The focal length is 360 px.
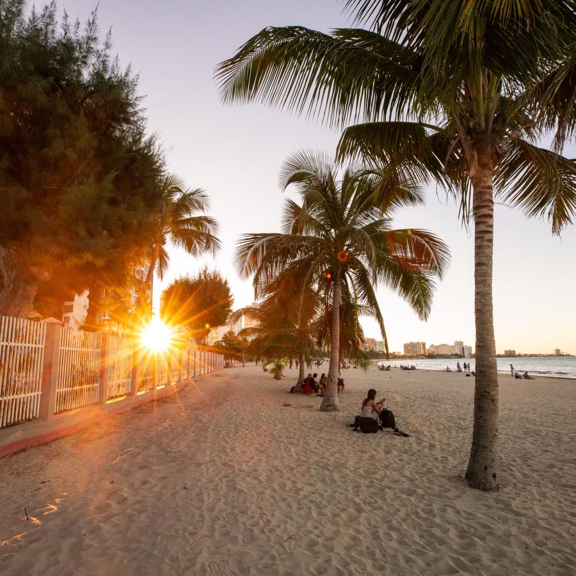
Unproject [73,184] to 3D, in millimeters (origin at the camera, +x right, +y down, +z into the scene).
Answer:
(-5359, -2604, 9133)

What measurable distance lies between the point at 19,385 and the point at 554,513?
812cm

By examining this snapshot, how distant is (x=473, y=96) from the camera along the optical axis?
13.8ft

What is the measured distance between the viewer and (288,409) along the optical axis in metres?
12.3

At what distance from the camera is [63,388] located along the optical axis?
7.73 meters

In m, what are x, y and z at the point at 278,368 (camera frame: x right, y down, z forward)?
(-0.72, 5.87, 26.64)

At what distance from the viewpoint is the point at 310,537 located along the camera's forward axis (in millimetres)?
3672

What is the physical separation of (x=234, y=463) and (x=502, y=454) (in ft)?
16.2

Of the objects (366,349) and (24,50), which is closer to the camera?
(24,50)

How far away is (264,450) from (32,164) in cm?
871

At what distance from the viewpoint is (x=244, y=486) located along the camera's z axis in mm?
5062

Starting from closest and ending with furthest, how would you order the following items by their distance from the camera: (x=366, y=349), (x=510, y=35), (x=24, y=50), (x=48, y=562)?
(x=48, y=562)
(x=510, y=35)
(x=24, y=50)
(x=366, y=349)

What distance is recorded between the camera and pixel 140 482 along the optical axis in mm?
5137

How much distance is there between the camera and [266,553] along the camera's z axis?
11.0 feet

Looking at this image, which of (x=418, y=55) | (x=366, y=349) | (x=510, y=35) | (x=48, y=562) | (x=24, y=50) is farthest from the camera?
(x=366, y=349)

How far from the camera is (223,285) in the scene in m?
40.0

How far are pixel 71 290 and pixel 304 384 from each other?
11.1m

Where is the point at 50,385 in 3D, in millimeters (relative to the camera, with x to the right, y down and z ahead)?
(-4623, 1903, 7113)

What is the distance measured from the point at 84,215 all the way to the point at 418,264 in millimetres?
9294

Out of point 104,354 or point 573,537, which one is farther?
point 104,354

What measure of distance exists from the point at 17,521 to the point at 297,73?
6234 mm

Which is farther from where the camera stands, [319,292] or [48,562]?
[319,292]

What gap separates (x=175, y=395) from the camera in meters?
16.3
